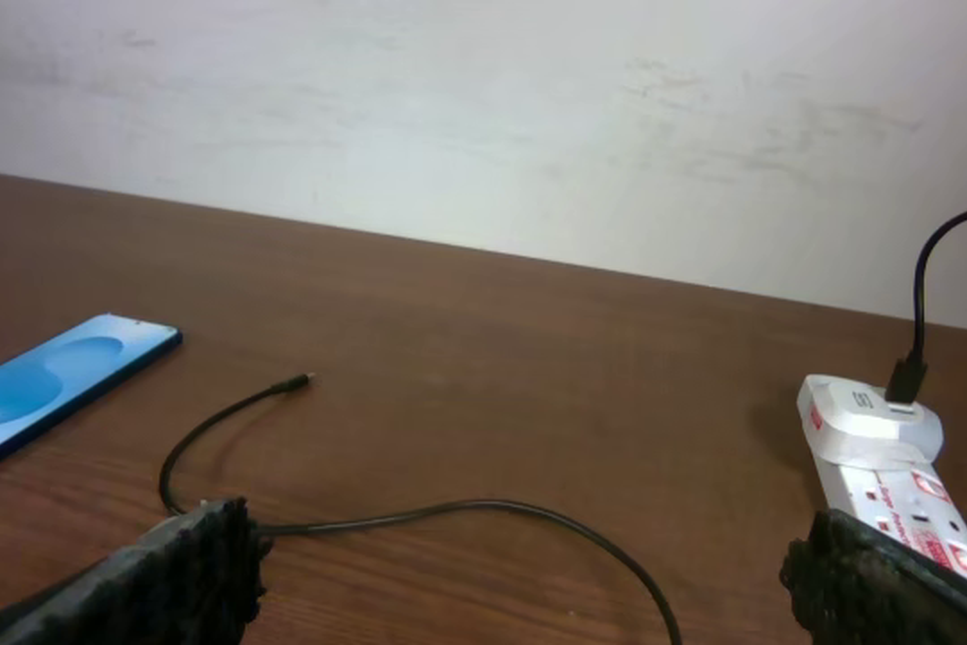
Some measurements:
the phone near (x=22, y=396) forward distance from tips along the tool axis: 0.227 metres
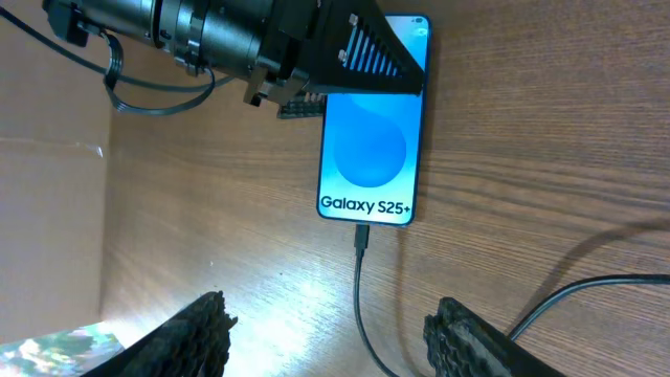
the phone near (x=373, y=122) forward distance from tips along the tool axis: 0.193 metres
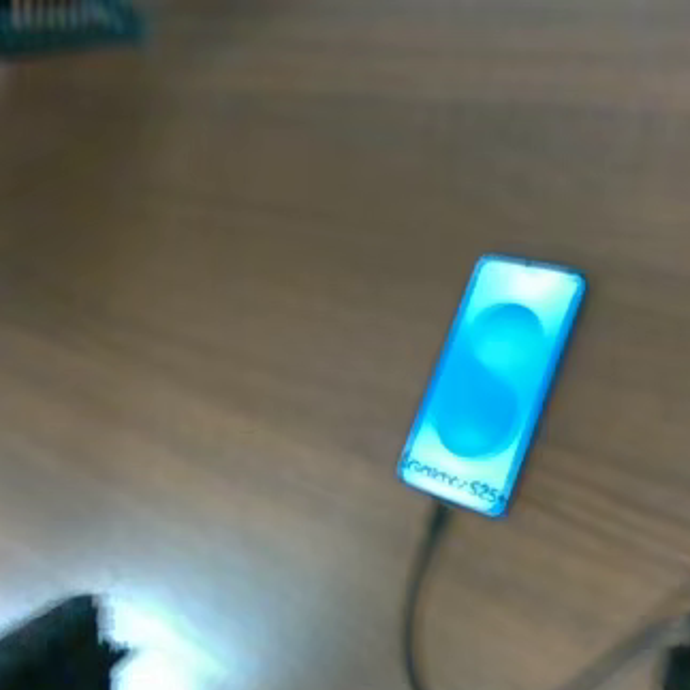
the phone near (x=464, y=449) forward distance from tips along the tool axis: 0.298 metres
